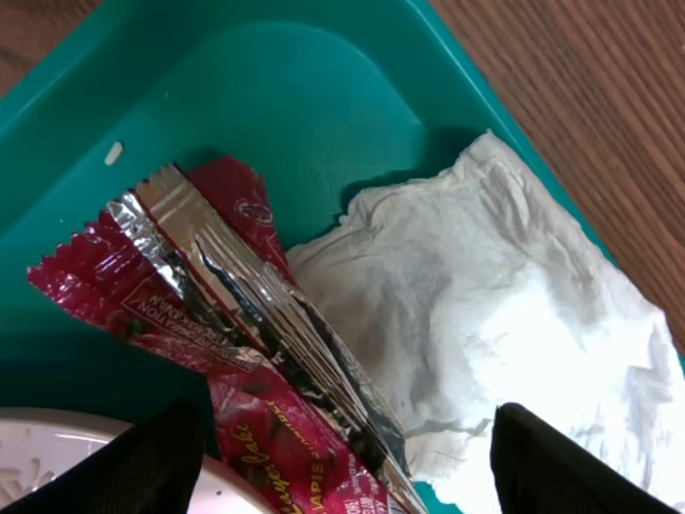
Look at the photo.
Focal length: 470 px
Prompt: Estimate how far pixel 491,377 lies from pixel 610,130 in the physical scene.
[a] 87 millimeters
[b] 165 millimeters
[c] 24 millimeters
[d] 45 millimeters
Response: a

Prompt: Say which is nearer to the lens: pixel 610,130 or pixel 504,182.
[a] pixel 504,182
[b] pixel 610,130
Response: a

Prompt: What's the depth of pixel 73,471 in this frame?
[a] 64 millimeters
[b] 40 millimeters
[c] 25 millimeters
Response: a

Prompt: Which one is farther, camera-wise: pixel 491,377 or pixel 161,460?
[a] pixel 161,460
[b] pixel 491,377
Response: b

Prompt: What's the depth of pixel 587,54 in this frame?
[a] 138 millimeters
[b] 296 millimeters
Response: a

Prompt: What's the z-distance of pixel 166,387 from the camera?
[a] 67 millimeters
[b] 131 millimeters
Response: b

